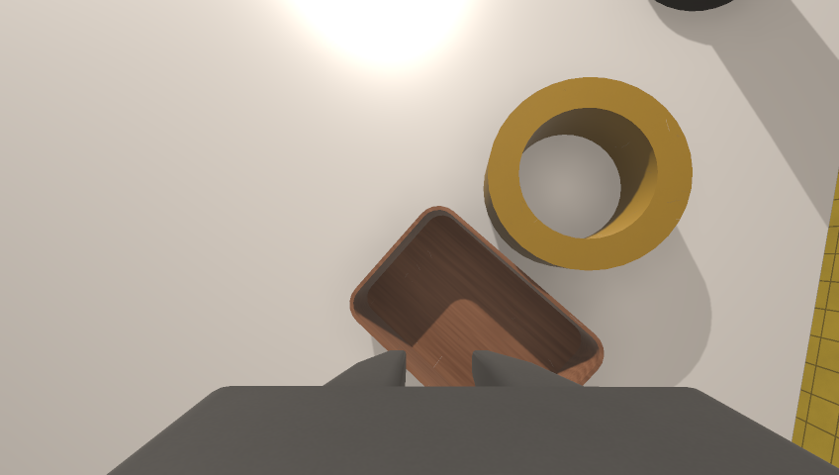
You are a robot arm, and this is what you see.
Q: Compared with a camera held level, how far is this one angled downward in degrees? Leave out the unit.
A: 83
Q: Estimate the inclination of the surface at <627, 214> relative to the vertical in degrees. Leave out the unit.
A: 0
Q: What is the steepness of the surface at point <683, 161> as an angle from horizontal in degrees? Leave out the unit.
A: 0
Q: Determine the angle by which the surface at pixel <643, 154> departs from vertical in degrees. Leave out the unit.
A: 0
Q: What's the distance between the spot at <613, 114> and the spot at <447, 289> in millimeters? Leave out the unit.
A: 151
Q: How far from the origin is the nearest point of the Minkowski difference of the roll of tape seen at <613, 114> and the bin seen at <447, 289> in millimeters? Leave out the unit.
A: 10
